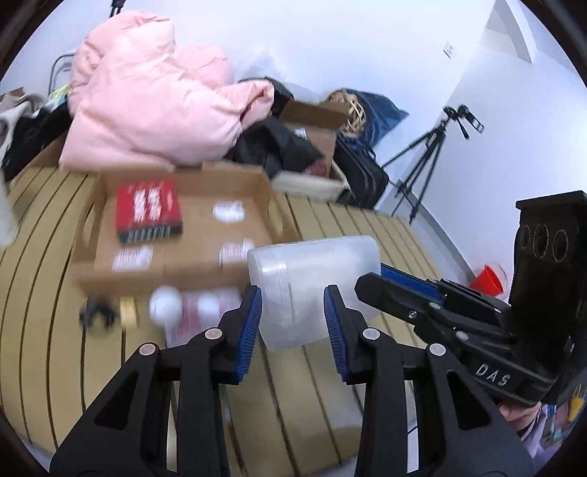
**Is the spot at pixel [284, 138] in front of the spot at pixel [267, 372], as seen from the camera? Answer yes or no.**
no

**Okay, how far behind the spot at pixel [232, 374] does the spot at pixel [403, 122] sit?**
about 99 cm

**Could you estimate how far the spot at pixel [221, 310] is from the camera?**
about 26 cm

